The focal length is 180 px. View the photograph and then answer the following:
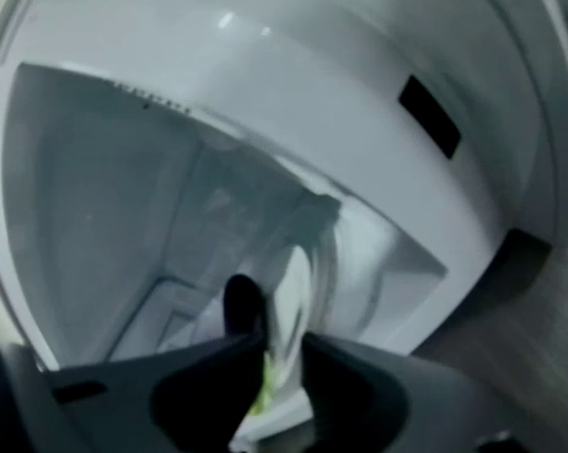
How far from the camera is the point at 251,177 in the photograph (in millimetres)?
276

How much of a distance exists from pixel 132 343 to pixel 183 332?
0.293 feet

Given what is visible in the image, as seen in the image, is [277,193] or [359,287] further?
[277,193]

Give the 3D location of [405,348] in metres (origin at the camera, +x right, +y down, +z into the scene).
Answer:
(0.064, 0.062, 0.075)

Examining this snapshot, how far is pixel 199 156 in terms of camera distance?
256 mm

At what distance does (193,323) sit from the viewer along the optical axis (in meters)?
0.278

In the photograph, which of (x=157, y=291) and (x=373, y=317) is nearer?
(x=373, y=317)

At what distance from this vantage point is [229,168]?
0.268 metres

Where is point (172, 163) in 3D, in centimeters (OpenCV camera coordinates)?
(-15.0, -8.8, 22.6)

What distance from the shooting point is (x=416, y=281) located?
0.068m

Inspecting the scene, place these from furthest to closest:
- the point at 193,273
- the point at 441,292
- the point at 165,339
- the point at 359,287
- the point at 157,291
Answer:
the point at 193,273 > the point at 157,291 > the point at 165,339 > the point at 359,287 > the point at 441,292

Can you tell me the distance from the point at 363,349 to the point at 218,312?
311 millimetres

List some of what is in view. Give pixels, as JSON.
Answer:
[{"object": "dark eggplant", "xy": [245, 307]}]

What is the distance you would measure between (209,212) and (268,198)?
100 millimetres

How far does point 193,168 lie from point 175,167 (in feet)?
0.100

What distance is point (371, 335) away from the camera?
0.246ft

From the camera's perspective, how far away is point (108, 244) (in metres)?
0.164

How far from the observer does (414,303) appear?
0.215 ft
